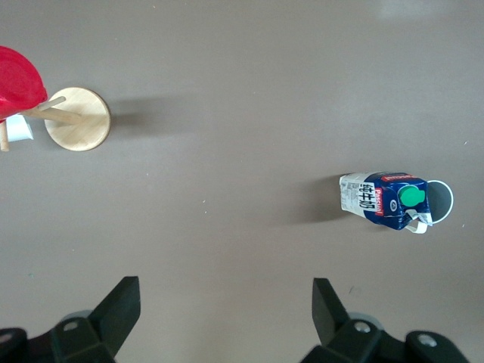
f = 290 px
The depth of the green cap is seventeen inches.
